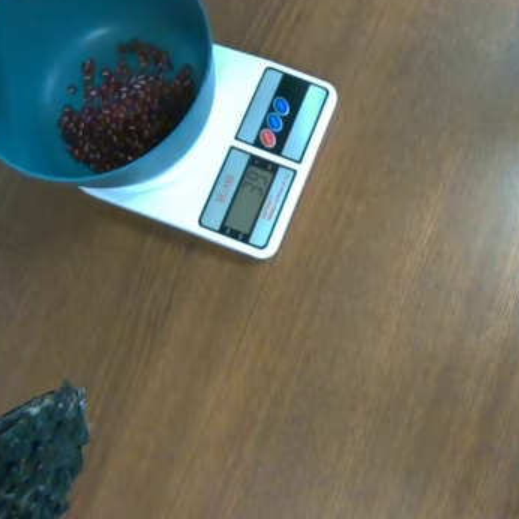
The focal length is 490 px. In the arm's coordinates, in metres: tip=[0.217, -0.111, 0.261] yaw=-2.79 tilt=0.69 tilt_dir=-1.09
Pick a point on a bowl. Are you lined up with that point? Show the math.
Bowl: at (56, 23)
Going straight down, the gripper lands at: (354, 378)
Gap right in the picture ~ -0.219 m
Gap up in the picture ~ 0.255 m
Picture right, in the arm's axes = (cos(yaw), sin(yaw)) = (cos(-2.79), sin(-2.79)) = (-0.939, -0.344)
Picture up, in the arm's axes = (-sin(yaw), cos(yaw)) = (0.344, -0.939)
Move = gap right * picture right + gap up * picture up = -0.219 * (-0.939, -0.344) + 0.255 * (0.344, -0.939) = (0.293, -0.164) m
New position = tip + move = (0.217, -0.111) + (0.293, -0.164) = (0.510, -0.275) m
Length of the move = sqrt(0.293**2 + (-0.164)**2) = 0.336 m
Lined up (within 0.02 m)? 0.336 >= 0.02, so no
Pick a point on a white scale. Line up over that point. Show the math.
White scale: at (225, 194)
Going straight down, the gripper lands at: (354, 378)
Gap right in the picture ~ -0.097 m
Gap up in the picture ~ 0.136 m
Picture right, in the arm's axes = (cos(yaw), sin(yaw)) = (cos(-2.79), sin(-2.79)) = (-0.939, -0.344)
Picture up, in the arm's axes = (-sin(yaw), cos(yaw)) = (0.344, -0.939)
Move = gap right * picture right + gap up * picture up = -0.097 * (-0.939, -0.344) + 0.136 * (0.344, -0.939) = (0.138, -0.094) m
New position = tip + move = (0.217, -0.111) + (0.138, -0.094) = (0.355, -0.205) m
Length of the move = sqrt(0.138**2 + (-0.094)**2) = 0.167 m
Lined up already (within 0.02 m)? 0.167 >= 0.02, so no
